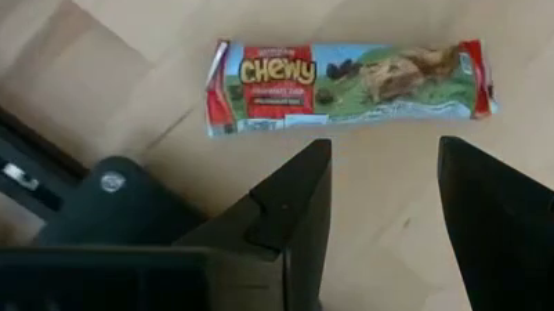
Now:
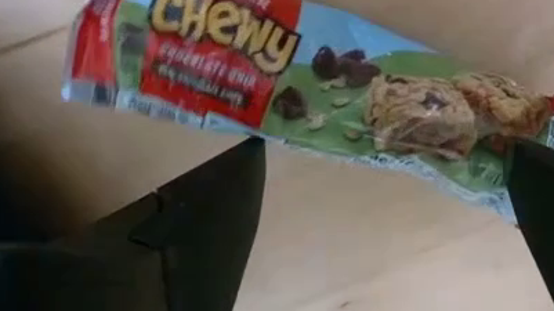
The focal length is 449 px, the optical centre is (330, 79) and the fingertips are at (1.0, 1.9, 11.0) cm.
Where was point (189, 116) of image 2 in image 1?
[276, 121]
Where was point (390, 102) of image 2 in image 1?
[373, 76]
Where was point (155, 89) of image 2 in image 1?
[255, 113]
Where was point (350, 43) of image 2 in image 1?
[342, 57]
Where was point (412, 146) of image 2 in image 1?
[393, 93]
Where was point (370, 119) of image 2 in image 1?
[367, 88]
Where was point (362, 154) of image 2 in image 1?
[371, 109]
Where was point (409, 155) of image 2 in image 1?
[394, 100]
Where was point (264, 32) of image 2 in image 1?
[297, 66]
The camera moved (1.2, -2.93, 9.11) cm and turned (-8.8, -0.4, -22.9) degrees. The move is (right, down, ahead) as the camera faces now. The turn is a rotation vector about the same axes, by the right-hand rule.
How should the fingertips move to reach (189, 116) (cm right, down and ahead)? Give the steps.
Same point in image 1: (276, 121)
Lens distortion: small
With the camera's turn undone = (276, 121) rotated by (8.8, 0.4, 22.9) degrees = (281, 30)
Parallax in x = 281 - 189 = 92 px
Pixels from centre = 281 - 330 = -49 px
Depth = (focal length * move right - pixels from centre * move ahead) / parallax = (449 * 1.2 - (-49) * 9.11) / 92 = (538.8 - (-446.39)) / 92 = 985.19 / 92 = 10.7 cm
Right of the camera = (x - centre x) * depth / focal length = (189 - 330) * 10.7 / 449 = -3.4 cm
Down from the camera = (y - centre y) * depth / focal length = (116 - 79) * 10.7 / 449 = 0.9 cm
Offset = (right, down, depth) - fingertips = (-3.4, 0.9, 10.7) - (1.0, 1.9, 11.0) = (-4.4, -1.0, -0.3) cm
Between the fingers? maybe
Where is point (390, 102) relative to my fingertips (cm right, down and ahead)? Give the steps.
Same point in image 1: (373, 76)
Lens distortion: small
With the camera's turn undone = (373, 76) rotated by (8.8, 0.4, 22.9) degrees = (388, 26)
Parallax in y = 26 - 102 = -76 px
Pixels from centre = 26 - 79 = -53 px
Depth = (focal length * move down - pixels from centre * move ahead) / parallax = (449 * (-2.93) - (-53) * 9.11) / (-76) = (-1315.57 - (-482.83)) / (-76) = -832.74 / (-76) = 11.0 cm
Right of the camera = (x - centre x) * depth / focal length = (390 - 330) * 11.0 / 449 = 1.5 cm
Down from the camera = (y - centre y) * depth / focal length = (102 - 79) * 11.0 / 449 = 0.6 cm
Offset = (right, down, depth) - fingertips = (1.5, 0.6, 11.0) - (1.0, 1.9, 11.0) = (0.5, -1.3, 0.0) cm
Between the fingers? maybe
